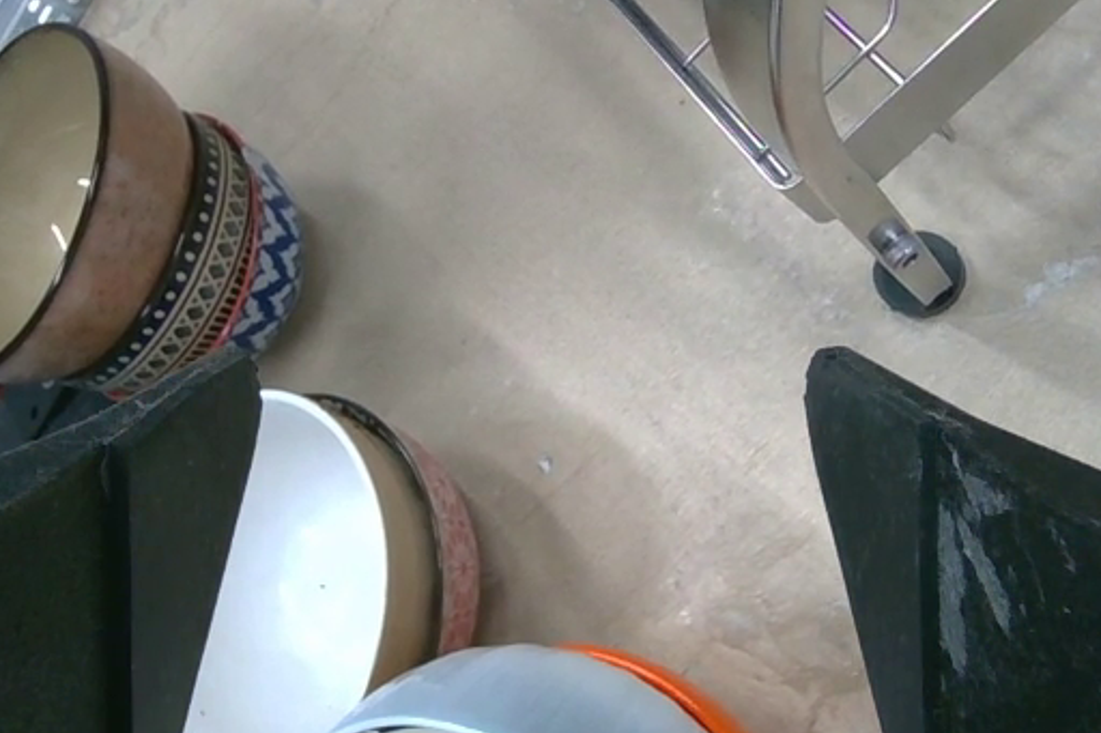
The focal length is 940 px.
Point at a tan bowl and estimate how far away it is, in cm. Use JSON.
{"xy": [65, 157], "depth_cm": 35.8}
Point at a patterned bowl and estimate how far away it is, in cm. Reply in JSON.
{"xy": [452, 523], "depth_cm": 27.4}
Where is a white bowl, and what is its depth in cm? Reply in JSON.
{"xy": [319, 630], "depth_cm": 31.4}
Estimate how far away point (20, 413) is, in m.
0.481
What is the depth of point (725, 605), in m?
0.271
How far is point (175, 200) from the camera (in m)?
0.313
